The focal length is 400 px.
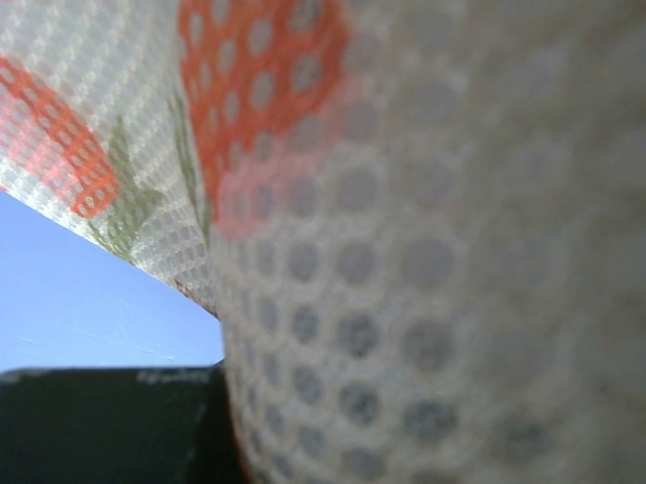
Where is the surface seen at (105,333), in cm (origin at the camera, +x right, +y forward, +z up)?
(-35.4, 62.7, -13.9)

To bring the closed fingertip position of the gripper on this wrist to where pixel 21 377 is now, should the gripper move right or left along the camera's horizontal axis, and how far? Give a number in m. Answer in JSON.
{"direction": "left", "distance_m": 0.025}

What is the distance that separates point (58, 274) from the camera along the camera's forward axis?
605 mm

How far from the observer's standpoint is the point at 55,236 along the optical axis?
605 mm

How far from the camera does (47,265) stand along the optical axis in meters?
0.601

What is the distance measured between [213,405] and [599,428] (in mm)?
33

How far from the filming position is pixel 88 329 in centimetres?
61.8

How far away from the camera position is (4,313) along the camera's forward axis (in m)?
0.580

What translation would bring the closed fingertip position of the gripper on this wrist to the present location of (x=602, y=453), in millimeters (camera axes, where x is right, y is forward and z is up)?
(23, -119, 3)

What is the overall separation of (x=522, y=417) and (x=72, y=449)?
0.036 m

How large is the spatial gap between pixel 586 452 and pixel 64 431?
41 mm

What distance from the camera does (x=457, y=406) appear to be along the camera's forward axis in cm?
3.2

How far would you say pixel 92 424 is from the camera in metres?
0.031

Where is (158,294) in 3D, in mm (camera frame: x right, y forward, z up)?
(-280, 656, -81)

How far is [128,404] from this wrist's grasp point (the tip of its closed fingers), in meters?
0.118

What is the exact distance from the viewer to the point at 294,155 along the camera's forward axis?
50 millimetres

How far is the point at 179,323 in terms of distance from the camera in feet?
2.187

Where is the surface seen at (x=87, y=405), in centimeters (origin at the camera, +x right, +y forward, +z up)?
(-2.0, 3.2, -1.3)

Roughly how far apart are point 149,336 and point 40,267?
0.193 meters
